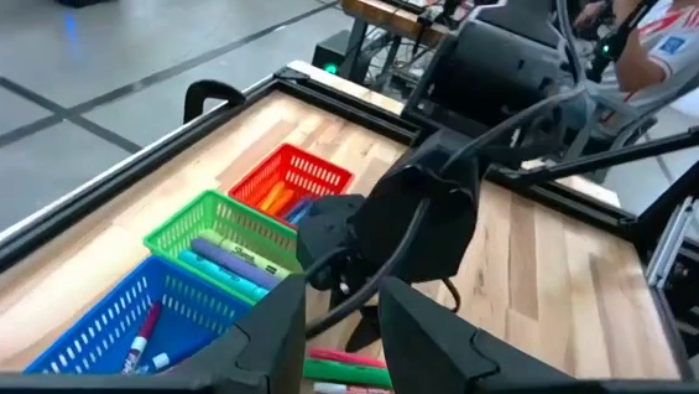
To be in the horizontal centre of the wrist-camera image, the blue basket at (202, 310) would need to be nudged to the right.
With the camera unmoved, the horizontal direction the green basket at (215, 212) must move in to be centred is right.
In image terms, the vertical direction the blue basket at (202, 310) must move to reach the green basket at (215, 212) is up.
To line up with the marker at (146, 328), the gripper should sidestep left.
The vertical direction in the picture that takes the green basket at (215, 212) to the marker at (146, 328) is down.
